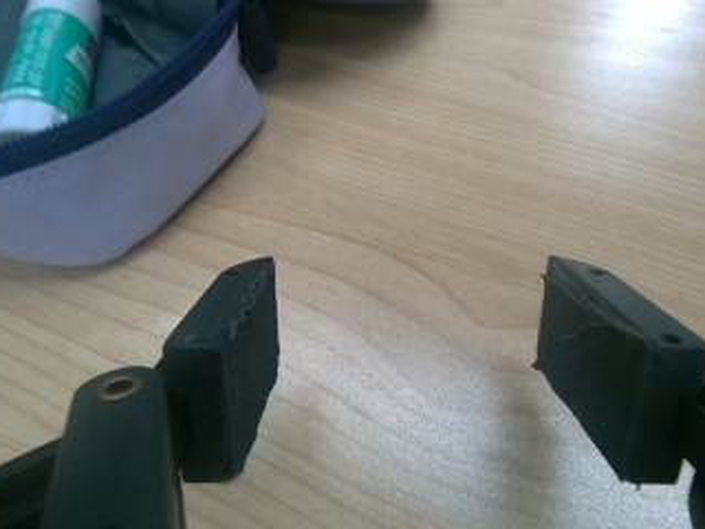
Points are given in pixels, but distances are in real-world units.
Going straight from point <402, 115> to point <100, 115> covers 10.0 centimetres.
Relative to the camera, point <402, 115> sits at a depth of 17.6 centimetres.
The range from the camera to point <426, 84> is 18.5 centimetres.
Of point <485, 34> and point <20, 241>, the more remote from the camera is point <485, 34>.
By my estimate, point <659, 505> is 9.9 centimetres from the camera.
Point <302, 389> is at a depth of 12.1 centimetres.
